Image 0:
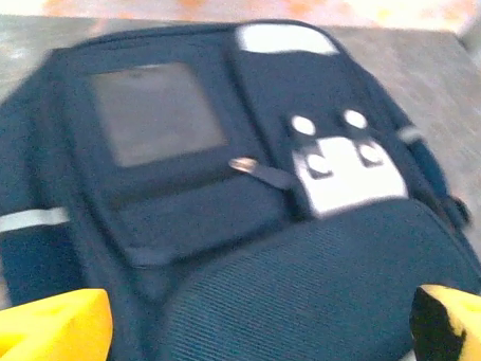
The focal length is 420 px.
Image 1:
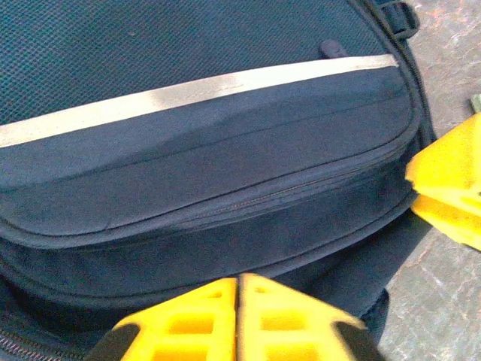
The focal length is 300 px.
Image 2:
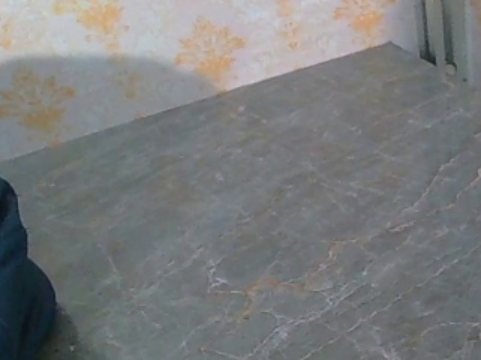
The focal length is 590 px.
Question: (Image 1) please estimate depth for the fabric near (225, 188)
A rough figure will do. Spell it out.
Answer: Thirteen centimetres.

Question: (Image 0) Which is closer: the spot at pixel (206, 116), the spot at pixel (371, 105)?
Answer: The spot at pixel (206, 116).

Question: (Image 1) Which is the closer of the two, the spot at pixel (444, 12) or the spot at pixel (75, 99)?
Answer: The spot at pixel (75, 99).

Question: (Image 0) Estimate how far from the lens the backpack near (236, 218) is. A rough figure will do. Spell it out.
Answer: Twenty-nine centimetres.

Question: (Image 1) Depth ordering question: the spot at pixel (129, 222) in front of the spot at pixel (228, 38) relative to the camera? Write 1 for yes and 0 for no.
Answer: 1

